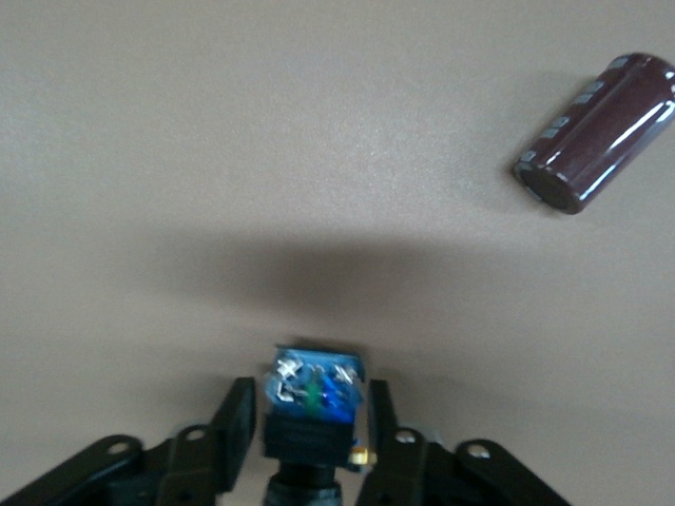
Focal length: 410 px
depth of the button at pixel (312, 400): 0.157 m
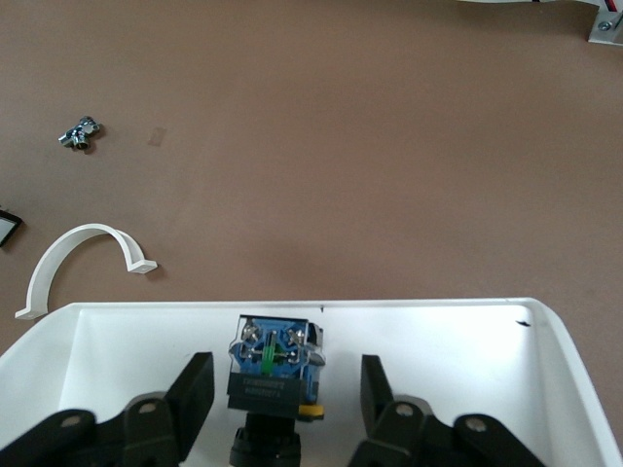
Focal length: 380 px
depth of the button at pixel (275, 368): 0.156 m
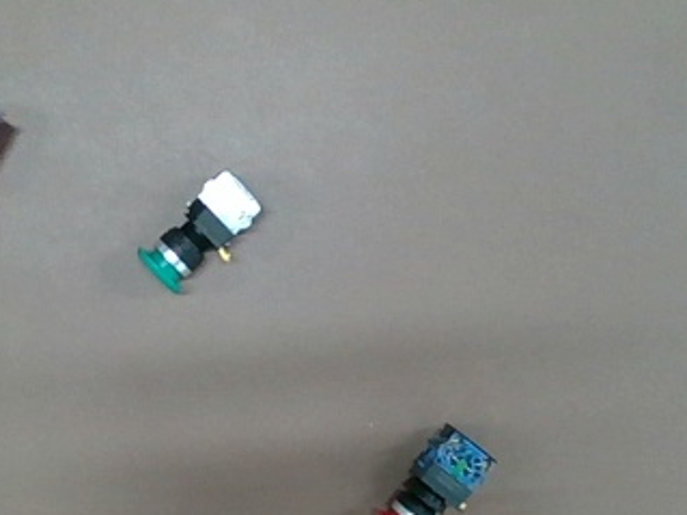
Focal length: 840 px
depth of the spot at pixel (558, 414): 0.566 m
